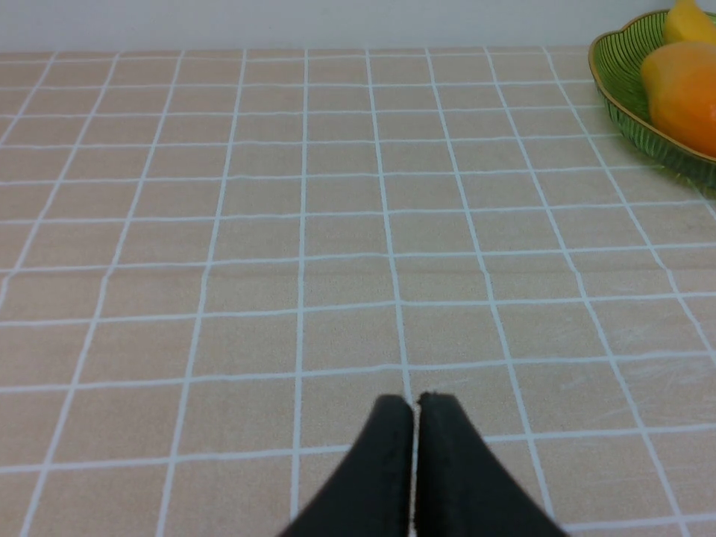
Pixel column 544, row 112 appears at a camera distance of 486 mm.
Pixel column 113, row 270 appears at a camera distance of 363 mm.
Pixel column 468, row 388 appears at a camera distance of 300 mm.
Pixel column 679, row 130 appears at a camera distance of 405 mm.
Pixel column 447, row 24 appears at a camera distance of 555 mm.
